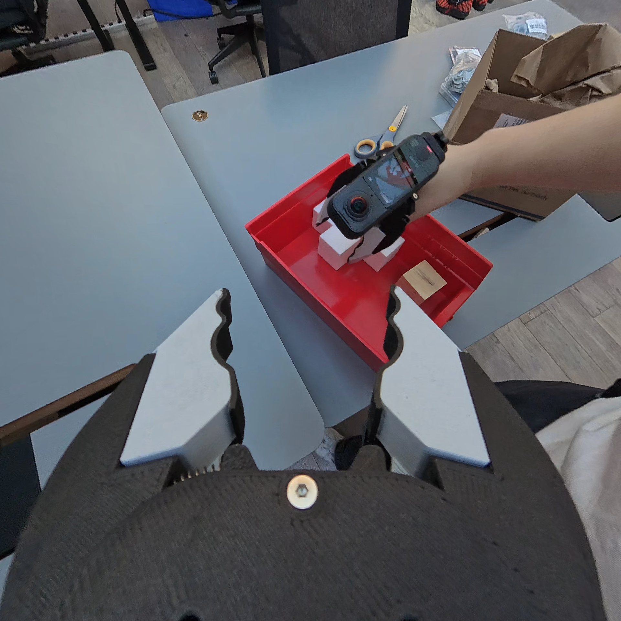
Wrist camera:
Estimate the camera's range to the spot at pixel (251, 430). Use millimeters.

276 millimeters

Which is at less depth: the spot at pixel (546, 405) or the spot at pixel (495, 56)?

The spot at pixel (546, 405)

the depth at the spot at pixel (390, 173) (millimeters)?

240 millimeters

